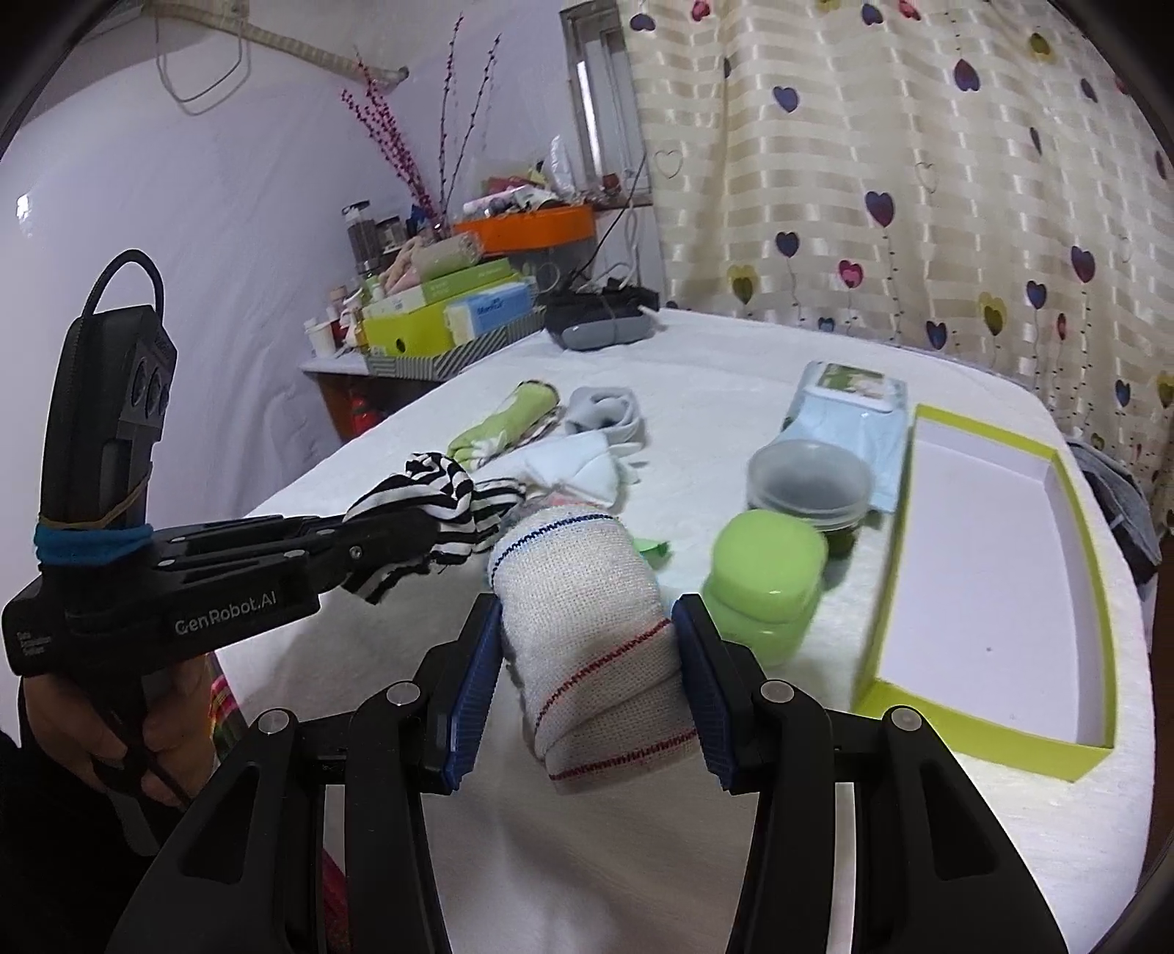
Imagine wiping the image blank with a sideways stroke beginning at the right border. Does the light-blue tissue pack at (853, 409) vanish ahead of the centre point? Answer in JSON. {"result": "yes"}
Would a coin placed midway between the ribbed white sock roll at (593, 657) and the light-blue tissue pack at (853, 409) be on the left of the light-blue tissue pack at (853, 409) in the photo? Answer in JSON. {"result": "yes"}
